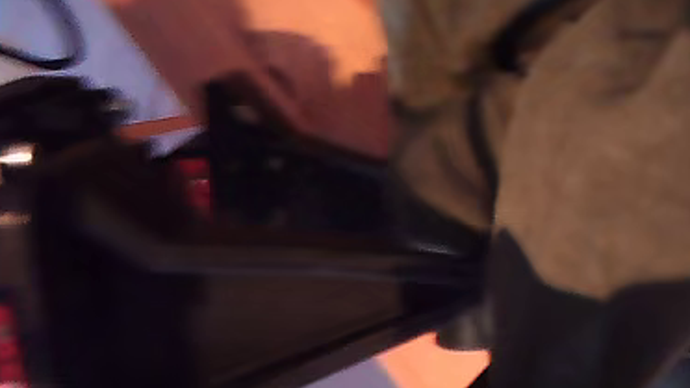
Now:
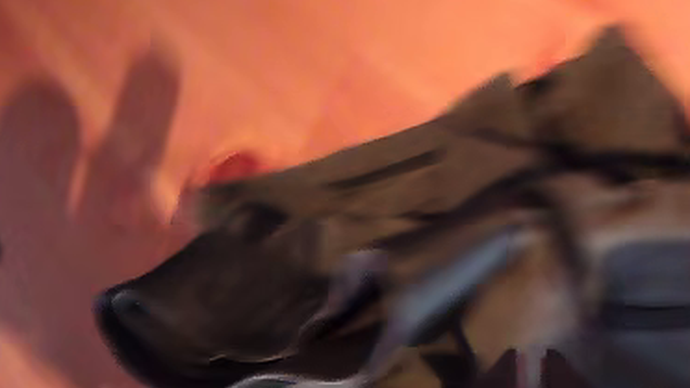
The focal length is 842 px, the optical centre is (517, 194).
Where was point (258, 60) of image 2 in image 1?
out of view
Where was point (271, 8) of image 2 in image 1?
out of view
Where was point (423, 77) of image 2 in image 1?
out of view
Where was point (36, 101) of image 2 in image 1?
out of view
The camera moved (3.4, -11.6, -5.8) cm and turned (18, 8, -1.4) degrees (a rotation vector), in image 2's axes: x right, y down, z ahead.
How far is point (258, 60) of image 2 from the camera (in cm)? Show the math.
In image 1: out of view, so can't triangulate
Depth ~ 32.6 cm
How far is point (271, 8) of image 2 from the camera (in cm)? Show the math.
In image 1: out of view, so can't triangulate
Depth ~ 32.6 cm
